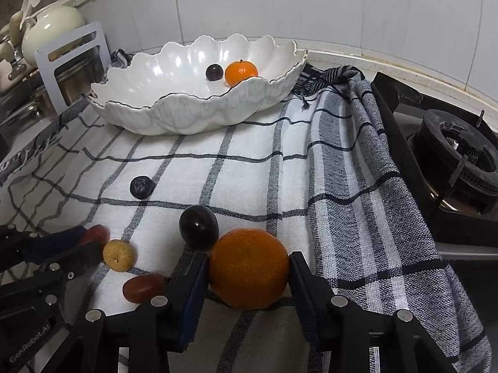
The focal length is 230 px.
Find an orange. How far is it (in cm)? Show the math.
Pixel: (248, 259)
Endpoints: (209, 269), (288, 269)
Size in pixels = 288 - 209 = 79 px
Actual size ≈ 3.9 cm
Distance from the camera = focal length · actual size / size in pixels = 230 · 3.9 / 79 = 11.4 cm
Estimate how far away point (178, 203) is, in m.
0.178
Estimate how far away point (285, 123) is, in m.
0.235
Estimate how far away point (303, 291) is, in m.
0.088
